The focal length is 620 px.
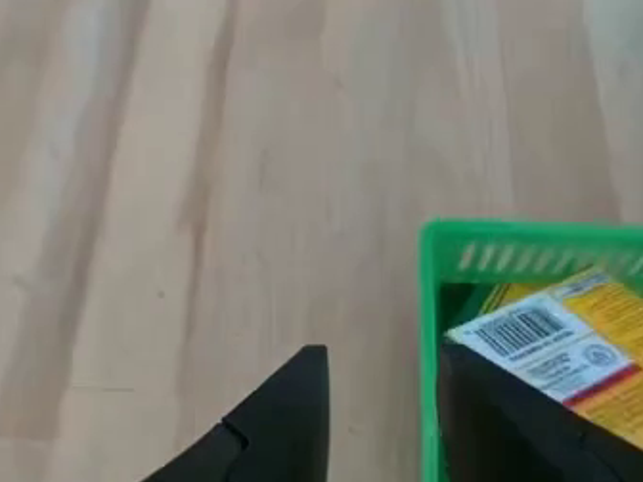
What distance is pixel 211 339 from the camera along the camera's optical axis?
0.851 feet

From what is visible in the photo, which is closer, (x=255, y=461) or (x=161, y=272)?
(x=255, y=461)

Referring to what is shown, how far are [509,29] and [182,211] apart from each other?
198 millimetres

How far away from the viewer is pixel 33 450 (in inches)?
9.42

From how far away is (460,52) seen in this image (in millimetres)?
327

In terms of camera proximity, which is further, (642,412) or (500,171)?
(500,171)

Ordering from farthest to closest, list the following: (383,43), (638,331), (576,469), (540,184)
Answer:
(383,43)
(540,184)
(638,331)
(576,469)

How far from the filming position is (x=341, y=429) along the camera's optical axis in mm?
244

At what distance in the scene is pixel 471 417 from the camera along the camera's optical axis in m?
0.085

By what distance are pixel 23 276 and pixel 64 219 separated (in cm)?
3.1

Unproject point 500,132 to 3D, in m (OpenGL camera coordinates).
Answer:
(0.088, 0.053, -0.306)

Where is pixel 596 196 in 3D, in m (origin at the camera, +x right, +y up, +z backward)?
(0.129, 0.021, -0.291)

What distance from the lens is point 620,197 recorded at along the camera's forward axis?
291 millimetres

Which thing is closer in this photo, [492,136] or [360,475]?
[360,475]

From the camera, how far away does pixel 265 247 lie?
27.8 cm

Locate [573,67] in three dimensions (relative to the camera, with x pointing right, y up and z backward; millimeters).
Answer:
(131, 90, -324)

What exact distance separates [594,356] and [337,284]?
11.1 cm

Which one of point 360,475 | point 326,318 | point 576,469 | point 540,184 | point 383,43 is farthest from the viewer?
point 383,43

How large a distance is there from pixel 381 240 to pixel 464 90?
3.75 inches

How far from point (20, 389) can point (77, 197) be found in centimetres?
9.0

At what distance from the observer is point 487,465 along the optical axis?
0.080m

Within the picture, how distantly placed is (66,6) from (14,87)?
0.188 feet

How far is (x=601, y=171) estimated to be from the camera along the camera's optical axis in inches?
11.68
